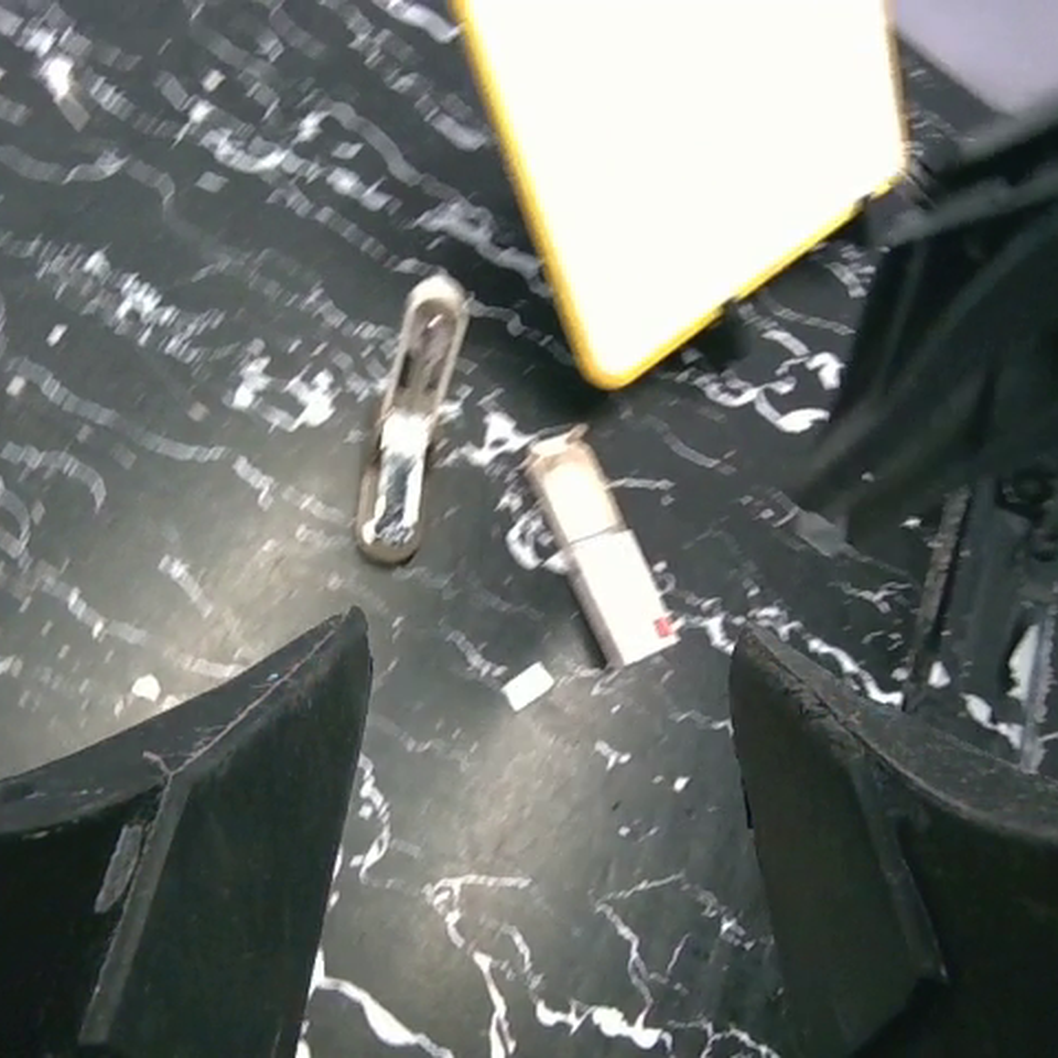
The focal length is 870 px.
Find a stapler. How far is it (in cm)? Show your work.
Pixel: (411, 422)
Edge pixels: (377, 563), (443, 273)
Apparent size = sqrt((443 - 377)^2 + (563 - 273)^2) = 297 px
Actual size: about 11.8 cm
Distance from the camera = focal length * actual size / apparent size = 870 * 11.8 / 297 = 34.6 cm
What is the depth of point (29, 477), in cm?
32.0
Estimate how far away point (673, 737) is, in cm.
38.1
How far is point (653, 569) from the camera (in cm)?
40.6
